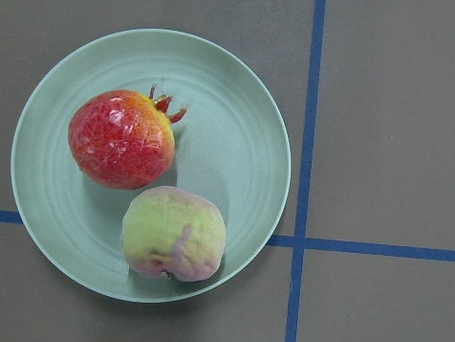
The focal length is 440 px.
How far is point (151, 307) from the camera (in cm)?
38.2
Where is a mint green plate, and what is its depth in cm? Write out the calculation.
Location: (248, 144)
Endpoints: (26, 228), (275, 103)
Size in the image = sqrt((275 - 26)^2 + (228 - 103)^2) = 279 px
Actual size ≈ 22.9 cm
Depth = focal length * actual size / size in the image = 440 * 22.9 / 279 = 36.1 cm
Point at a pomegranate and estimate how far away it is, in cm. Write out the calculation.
Location: (119, 138)
Endpoints: (108, 186), (135, 91)
Size in the image = sqrt((135 - 108)^2 + (186 - 91)^2) = 99 px
Actual size ≈ 7.5 cm
Depth = focal length * actual size / size in the image = 440 * 7.5 / 99 = 33.3 cm
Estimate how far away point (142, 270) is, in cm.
32.6
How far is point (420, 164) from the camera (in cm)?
40.8
